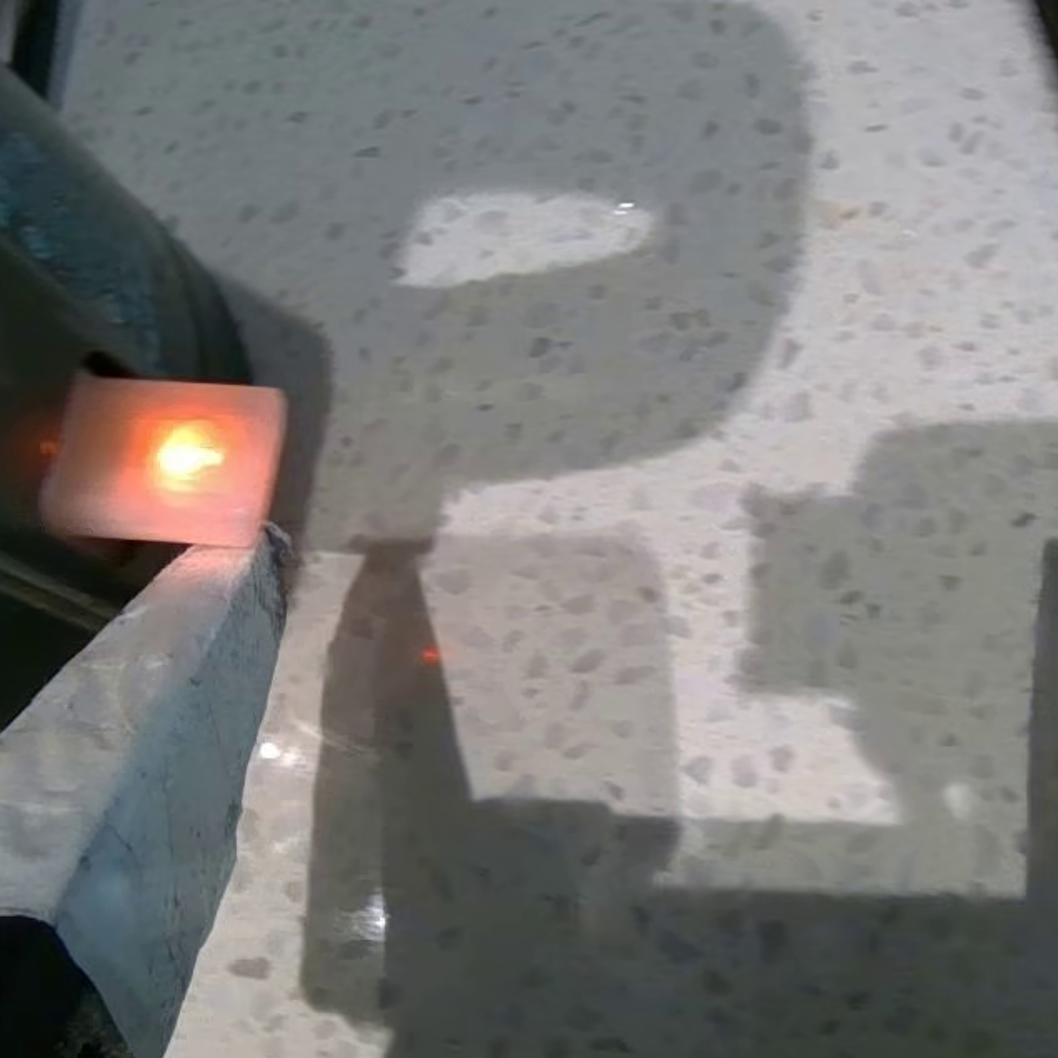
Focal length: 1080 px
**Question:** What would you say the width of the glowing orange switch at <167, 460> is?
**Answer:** 2.2 centimeters

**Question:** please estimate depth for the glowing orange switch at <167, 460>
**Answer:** 11.1 centimeters

